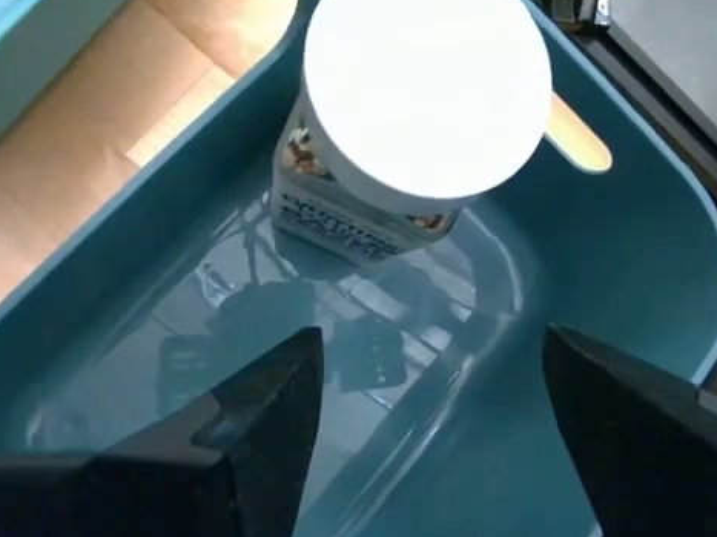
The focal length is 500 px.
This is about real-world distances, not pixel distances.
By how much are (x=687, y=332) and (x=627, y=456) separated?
7.6cm

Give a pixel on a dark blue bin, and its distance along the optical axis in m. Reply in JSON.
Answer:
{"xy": [631, 221], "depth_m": 0.148}

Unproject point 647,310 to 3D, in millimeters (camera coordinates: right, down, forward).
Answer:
(87, 13, 146)

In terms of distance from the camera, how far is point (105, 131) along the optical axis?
18.1cm

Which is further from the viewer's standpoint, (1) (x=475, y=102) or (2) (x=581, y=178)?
(2) (x=581, y=178)

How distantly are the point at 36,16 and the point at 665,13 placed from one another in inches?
9.47

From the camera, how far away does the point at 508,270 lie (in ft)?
0.648

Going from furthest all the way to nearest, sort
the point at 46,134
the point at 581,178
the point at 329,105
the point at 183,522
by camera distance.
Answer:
the point at 46,134 → the point at 581,178 → the point at 329,105 → the point at 183,522

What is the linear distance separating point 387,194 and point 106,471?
0.060 meters

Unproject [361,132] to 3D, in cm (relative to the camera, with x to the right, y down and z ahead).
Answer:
(0.1, -2.2, 8.2)

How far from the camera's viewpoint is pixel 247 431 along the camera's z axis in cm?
6.4

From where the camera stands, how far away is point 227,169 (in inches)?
6.57

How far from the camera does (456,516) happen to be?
0.152 meters

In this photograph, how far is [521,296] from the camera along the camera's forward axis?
0.644ft

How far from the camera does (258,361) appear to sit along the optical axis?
0.286ft

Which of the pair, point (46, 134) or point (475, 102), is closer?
point (475, 102)

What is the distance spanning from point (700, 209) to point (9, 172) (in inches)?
8.51

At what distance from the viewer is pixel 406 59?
84mm

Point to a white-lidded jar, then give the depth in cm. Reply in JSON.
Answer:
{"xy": [424, 105], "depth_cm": 8.3}
